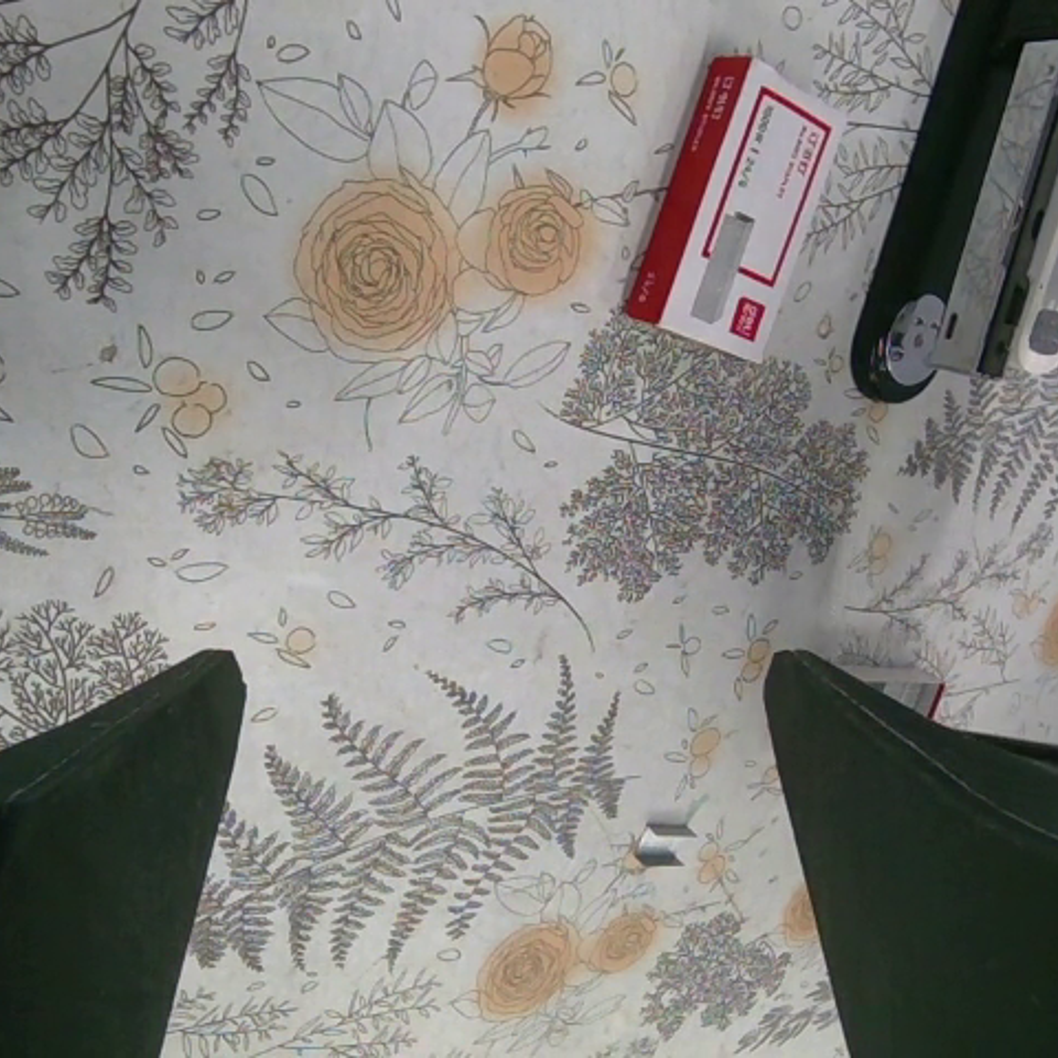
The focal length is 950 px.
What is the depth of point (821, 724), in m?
0.124
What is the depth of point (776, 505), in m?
0.307
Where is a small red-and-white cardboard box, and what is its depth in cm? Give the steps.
Pixel: (754, 148)
Endpoints: (694, 338), (782, 77)
Span in pixels = √((782 − 694)² + (338 − 77)²) = 275 px
Physical span ≈ 6.7 cm
Depth = focal length × physical span / span in pixels = 950 × 6.7 / 275 = 23.1 cm
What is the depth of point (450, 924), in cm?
29.8
